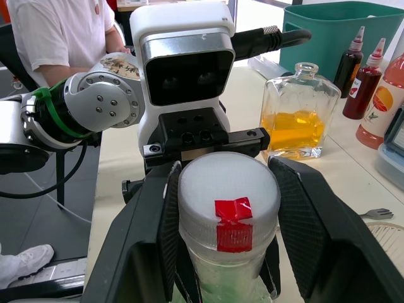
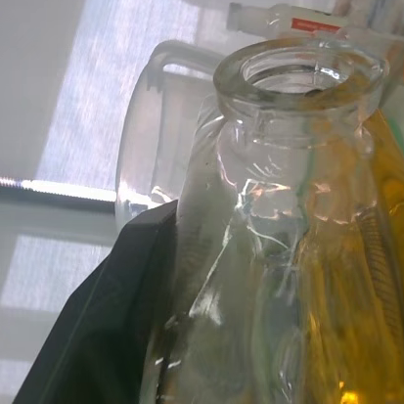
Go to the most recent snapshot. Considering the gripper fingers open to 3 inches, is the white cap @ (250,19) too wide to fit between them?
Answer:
No
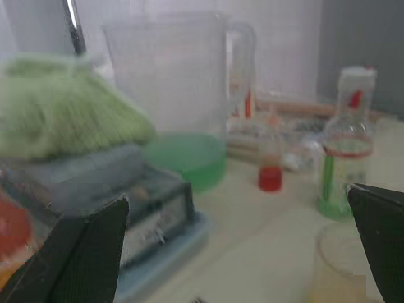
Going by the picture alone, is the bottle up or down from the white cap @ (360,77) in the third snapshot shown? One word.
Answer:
Down
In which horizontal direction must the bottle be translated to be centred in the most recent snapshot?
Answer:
Left
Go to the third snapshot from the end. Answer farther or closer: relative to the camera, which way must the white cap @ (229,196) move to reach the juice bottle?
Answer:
Farther
